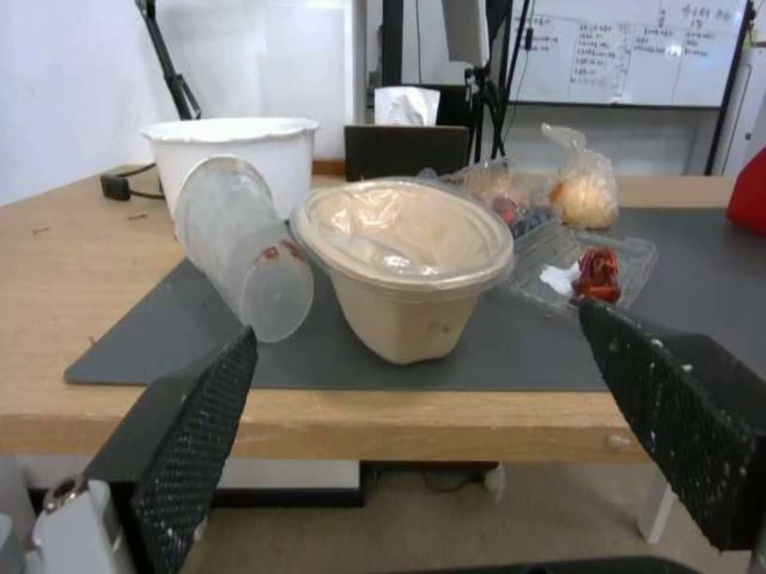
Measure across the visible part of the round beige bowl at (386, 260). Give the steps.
Actual span ≈ 13.4 cm
Edge pixels: (345, 317), (440, 188)
Apparent span = √((440 - 345)² + (317 - 188)²) = 160 px
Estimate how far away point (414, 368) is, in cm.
29.0
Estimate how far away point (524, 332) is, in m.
0.328
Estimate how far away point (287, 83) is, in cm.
77.5
